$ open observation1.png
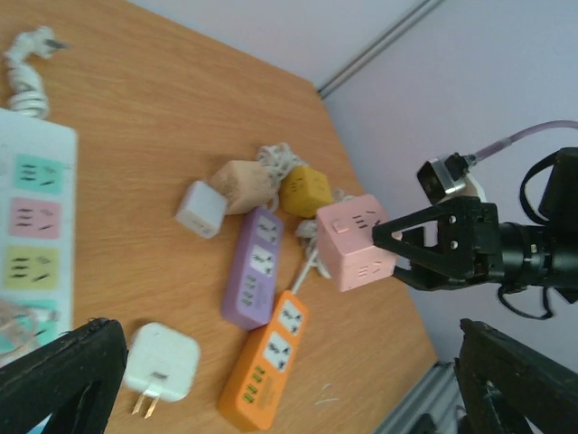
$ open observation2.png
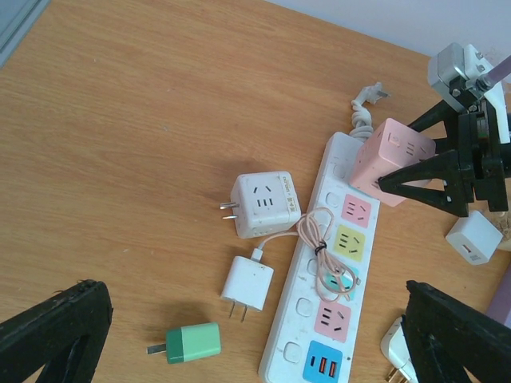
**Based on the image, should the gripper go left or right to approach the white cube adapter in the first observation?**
left

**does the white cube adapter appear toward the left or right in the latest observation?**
right

